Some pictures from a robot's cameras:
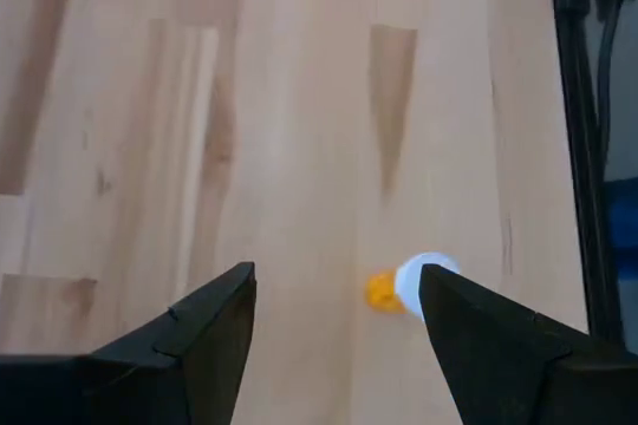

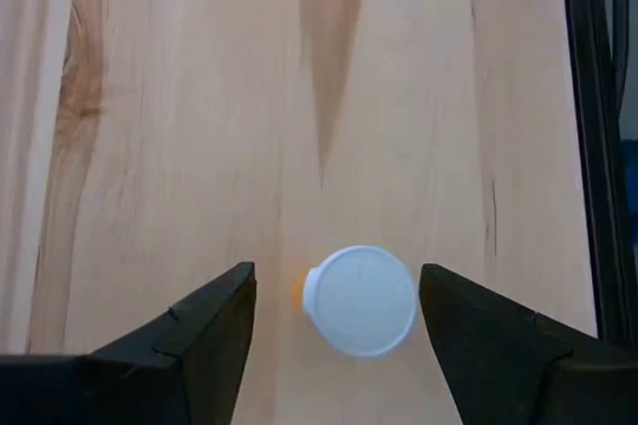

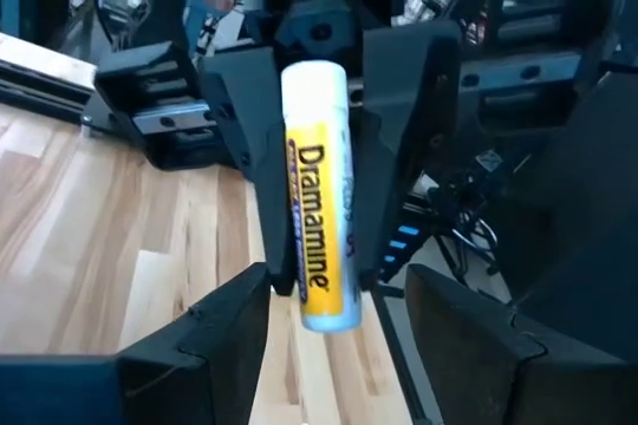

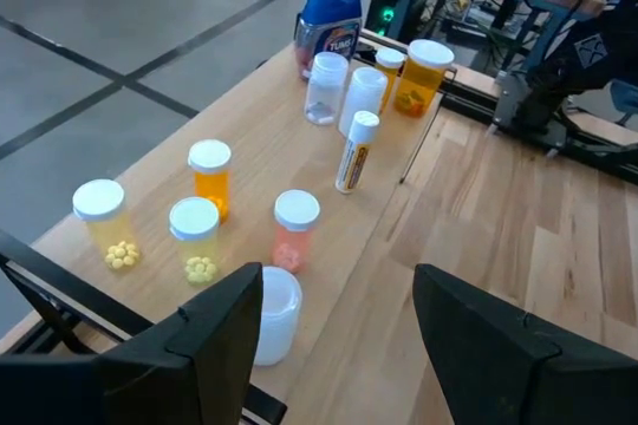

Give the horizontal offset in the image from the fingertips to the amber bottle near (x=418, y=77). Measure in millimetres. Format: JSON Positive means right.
{"right_mm": 96}
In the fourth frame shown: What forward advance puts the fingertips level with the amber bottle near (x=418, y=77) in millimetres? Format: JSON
{"estimate_mm": 312}
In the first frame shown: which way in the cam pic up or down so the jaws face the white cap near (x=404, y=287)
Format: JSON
{"estimate": "down"}
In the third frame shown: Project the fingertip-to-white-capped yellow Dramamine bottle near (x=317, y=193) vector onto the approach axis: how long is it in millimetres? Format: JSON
{"estimate_mm": 6}
